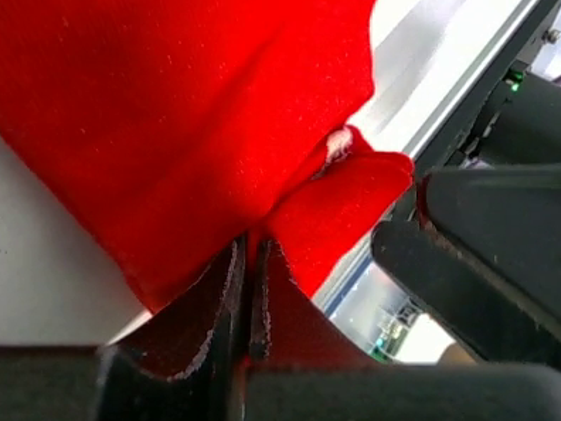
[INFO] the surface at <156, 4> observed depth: 7.8 cm.
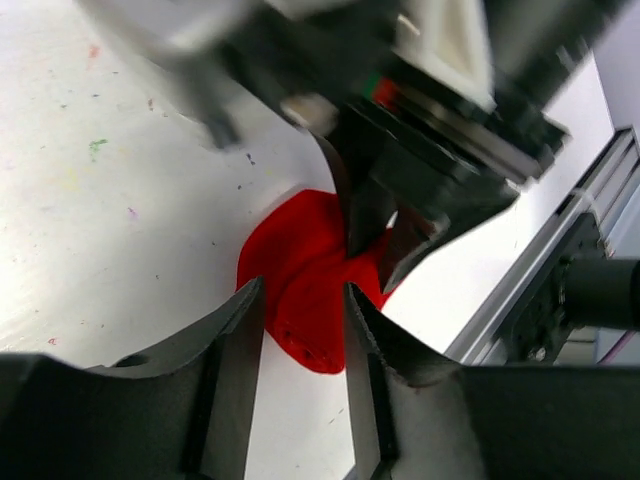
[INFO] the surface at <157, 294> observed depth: 17.1 cm.
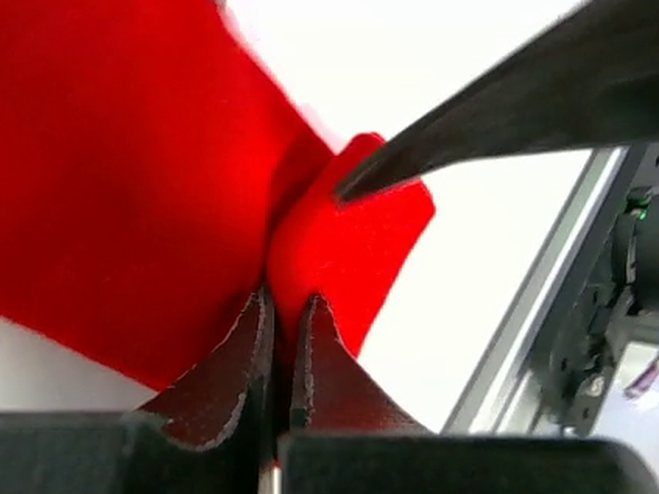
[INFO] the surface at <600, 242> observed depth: 29.6 cm.
